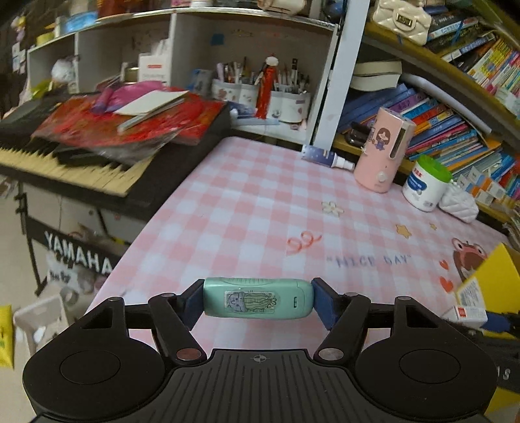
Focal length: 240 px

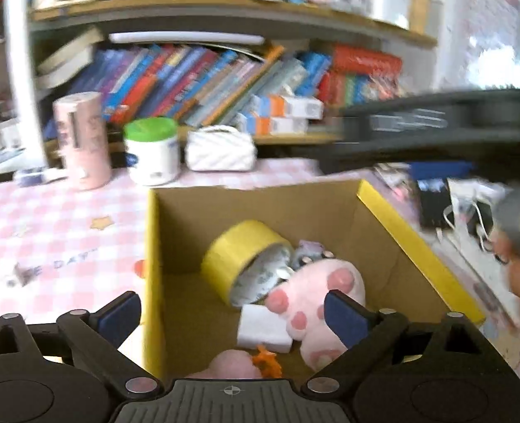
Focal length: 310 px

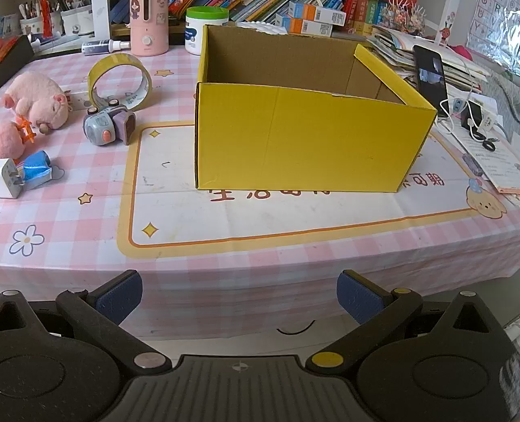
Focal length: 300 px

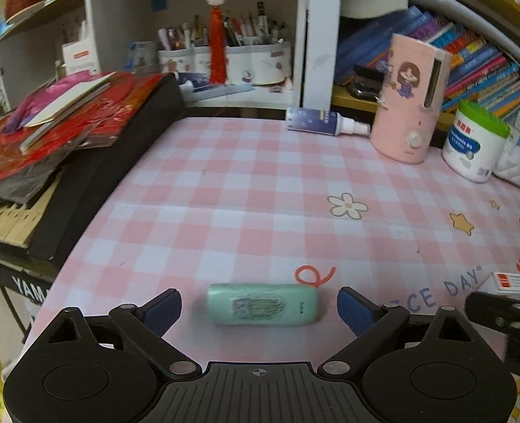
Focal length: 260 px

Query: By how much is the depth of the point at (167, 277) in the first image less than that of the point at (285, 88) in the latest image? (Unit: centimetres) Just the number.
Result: 24.5
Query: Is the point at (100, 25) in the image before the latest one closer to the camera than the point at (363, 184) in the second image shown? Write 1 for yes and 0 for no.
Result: 0
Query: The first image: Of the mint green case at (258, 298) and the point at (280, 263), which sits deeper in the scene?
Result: point at (280, 263)
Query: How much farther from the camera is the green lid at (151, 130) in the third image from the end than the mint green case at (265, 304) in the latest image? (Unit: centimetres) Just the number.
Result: 33.3
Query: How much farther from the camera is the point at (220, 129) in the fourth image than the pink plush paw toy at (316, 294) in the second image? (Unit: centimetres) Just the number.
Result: 10.9
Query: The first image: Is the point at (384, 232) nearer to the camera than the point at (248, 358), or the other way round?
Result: point at (248, 358)
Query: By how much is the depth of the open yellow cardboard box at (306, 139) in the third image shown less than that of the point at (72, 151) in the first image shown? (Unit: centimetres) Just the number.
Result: 4.4
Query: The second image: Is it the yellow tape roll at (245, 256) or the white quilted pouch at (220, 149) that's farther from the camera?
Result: white quilted pouch
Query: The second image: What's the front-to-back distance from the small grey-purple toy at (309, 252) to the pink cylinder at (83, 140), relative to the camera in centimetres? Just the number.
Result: 9.2
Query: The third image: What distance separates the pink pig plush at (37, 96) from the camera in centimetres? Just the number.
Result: 29.8
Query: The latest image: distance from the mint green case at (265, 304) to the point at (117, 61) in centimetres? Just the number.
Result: 55.3
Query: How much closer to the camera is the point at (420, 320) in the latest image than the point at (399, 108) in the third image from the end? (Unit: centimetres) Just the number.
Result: 2.4
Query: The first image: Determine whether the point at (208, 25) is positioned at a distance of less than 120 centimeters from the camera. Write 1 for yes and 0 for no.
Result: 1
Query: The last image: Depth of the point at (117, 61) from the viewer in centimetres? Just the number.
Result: 42.4
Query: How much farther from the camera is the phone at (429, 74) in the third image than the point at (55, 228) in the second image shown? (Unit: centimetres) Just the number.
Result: 12.7
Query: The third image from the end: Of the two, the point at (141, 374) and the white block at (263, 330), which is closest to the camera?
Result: point at (141, 374)
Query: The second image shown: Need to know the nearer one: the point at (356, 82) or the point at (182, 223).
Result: point at (182, 223)
